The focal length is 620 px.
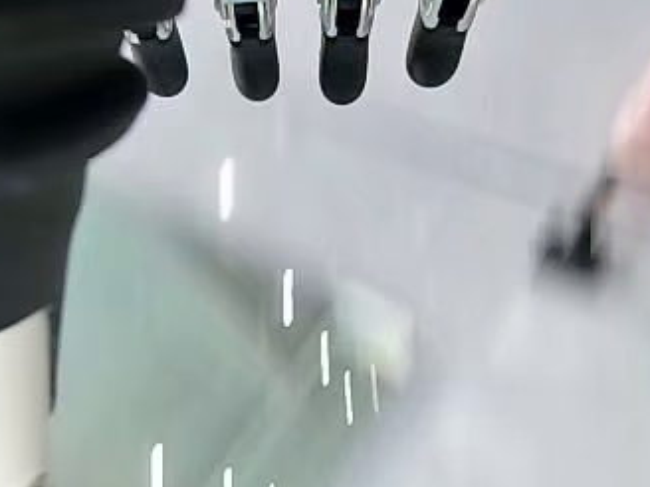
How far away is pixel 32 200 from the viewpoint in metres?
0.062

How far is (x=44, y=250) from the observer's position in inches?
2.83

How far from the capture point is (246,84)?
229 mm

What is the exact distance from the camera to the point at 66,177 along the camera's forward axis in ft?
0.204

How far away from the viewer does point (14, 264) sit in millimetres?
71

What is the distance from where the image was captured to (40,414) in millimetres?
135

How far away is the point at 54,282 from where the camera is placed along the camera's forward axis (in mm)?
113

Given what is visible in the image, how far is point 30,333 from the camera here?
0.117 metres

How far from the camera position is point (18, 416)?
5.01 inches
